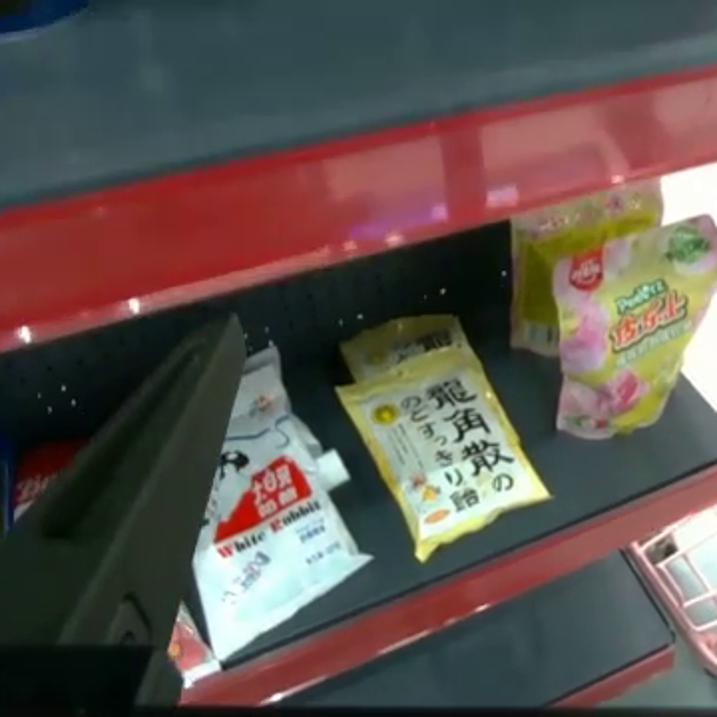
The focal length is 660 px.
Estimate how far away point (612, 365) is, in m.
0.575
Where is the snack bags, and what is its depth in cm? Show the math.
Pixel: (443, 459)
Edge pixels: (380, 474), (503, 413)
Size in pixels = √((503 − 380)² + (474 − 413)²) = 137 px
Actual size ≈ 13.1 cm
Distance from the camera = focal length × actual size ÷ size in pixels = 660 × 13.1 ÷ 137 = 63.1 cm
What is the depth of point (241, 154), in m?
0.212
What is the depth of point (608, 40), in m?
0.258
